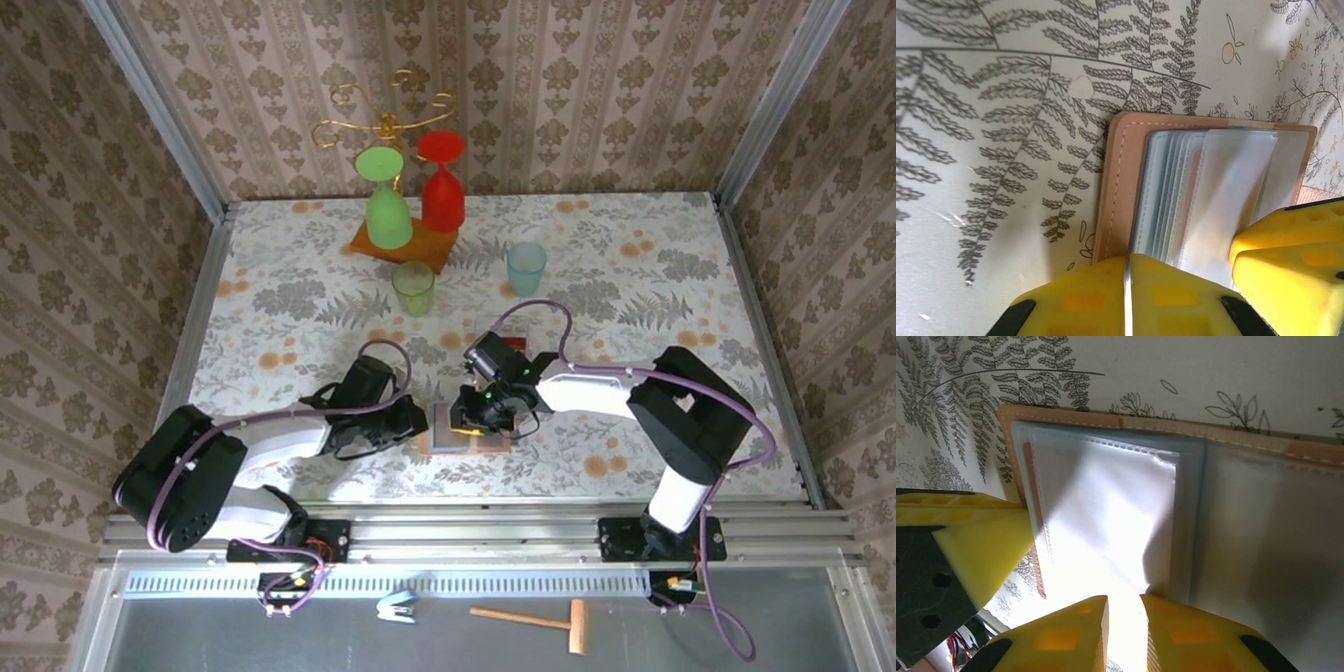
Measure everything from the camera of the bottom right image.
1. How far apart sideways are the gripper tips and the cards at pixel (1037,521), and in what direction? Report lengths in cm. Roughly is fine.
My estimate is 4 centimetres to the left.
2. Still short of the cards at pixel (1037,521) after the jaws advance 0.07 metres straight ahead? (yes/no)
no
